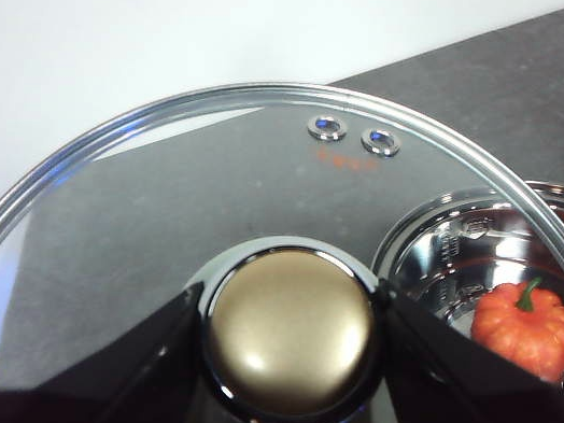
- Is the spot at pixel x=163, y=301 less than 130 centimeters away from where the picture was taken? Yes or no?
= Yes.
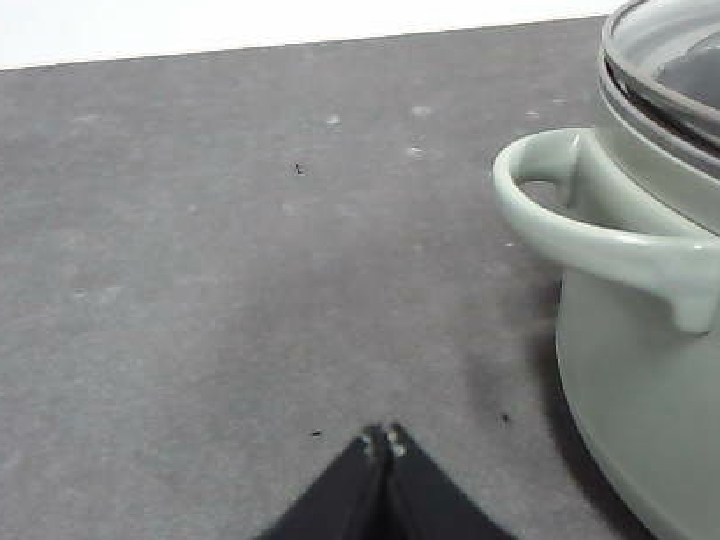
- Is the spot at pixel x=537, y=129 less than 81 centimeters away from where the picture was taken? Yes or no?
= Yes.
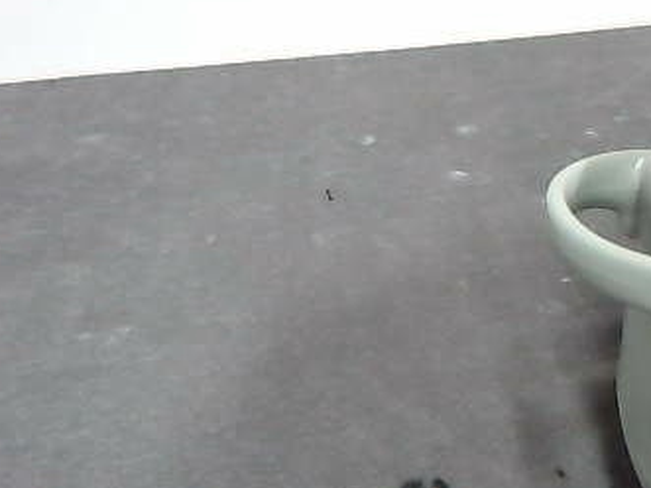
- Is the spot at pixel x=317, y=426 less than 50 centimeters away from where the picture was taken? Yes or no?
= Yes.
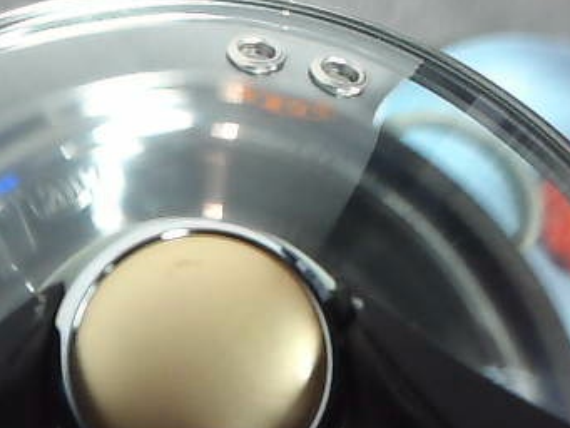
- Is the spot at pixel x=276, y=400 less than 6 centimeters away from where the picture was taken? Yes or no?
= No.
